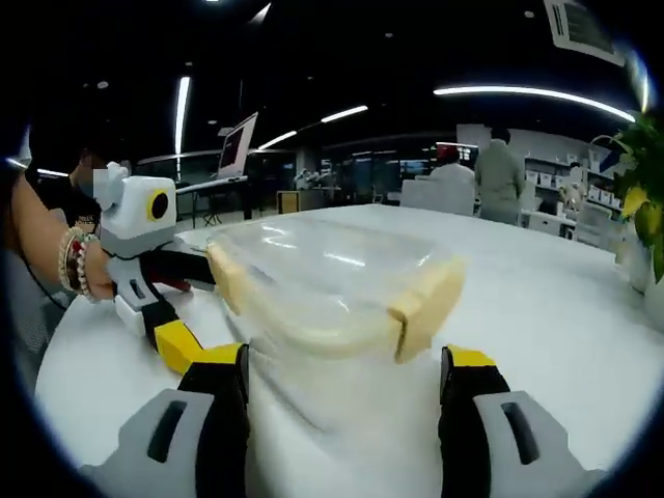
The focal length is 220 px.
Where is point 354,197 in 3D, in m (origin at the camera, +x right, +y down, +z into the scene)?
(0.391, -1.392, 5.504)

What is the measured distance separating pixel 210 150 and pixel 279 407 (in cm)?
656.2

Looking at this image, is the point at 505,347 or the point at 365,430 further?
the point at 505,347

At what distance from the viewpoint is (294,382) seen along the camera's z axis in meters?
0.113

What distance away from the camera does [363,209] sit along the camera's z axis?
93.6 centimetres

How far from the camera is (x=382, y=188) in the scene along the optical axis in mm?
5190

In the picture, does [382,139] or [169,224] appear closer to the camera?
[169,224]

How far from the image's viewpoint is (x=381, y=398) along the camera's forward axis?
101mm

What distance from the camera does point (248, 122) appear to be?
676mm

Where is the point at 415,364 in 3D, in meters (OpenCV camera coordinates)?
(0.050, 0.074, 0.125)

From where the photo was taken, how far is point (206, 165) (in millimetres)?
4851

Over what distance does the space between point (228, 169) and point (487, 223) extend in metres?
1.021

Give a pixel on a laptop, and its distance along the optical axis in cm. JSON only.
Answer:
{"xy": [238, 145], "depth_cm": 71.7}

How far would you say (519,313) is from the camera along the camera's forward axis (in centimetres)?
15.9

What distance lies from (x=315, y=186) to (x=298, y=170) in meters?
0.748

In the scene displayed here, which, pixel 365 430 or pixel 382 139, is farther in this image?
pixel 382 139

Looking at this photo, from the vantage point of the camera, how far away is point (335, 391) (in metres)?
0.108

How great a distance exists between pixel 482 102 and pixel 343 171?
3962mm
